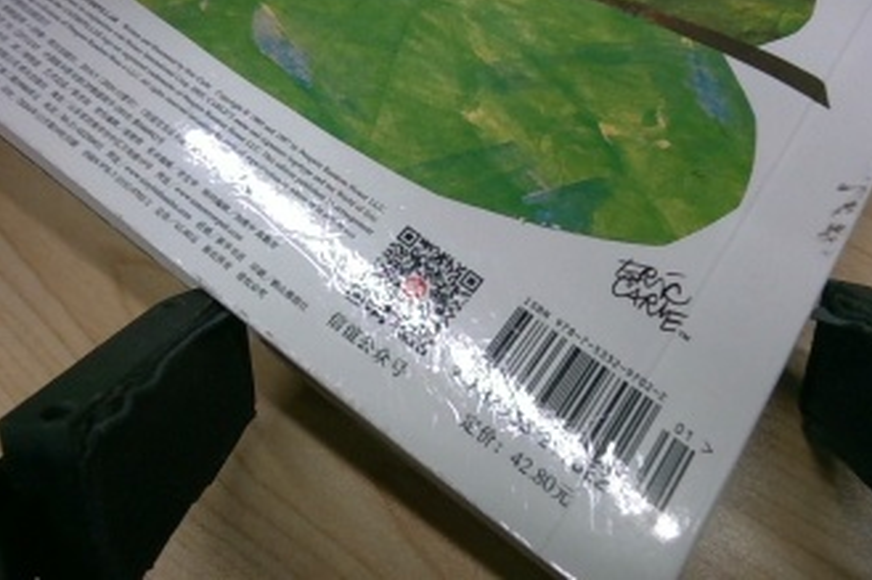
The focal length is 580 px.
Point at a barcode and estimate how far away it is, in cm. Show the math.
Location: (605, 411)
Edges: (502, 330), (681, 475)
Span in pixels = √((681 - 502)² + (475 - 330)²) = 230 px
Physical span ≈ 3.1 cm
Depth = focal length × physical span / span in pixels = 580 × 3.1 / 230 = 7.8 cm
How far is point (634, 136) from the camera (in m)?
0.10
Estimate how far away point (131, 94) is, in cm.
10.1
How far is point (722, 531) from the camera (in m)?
0.09
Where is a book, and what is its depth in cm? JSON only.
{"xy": [504, 162], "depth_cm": 9.7}
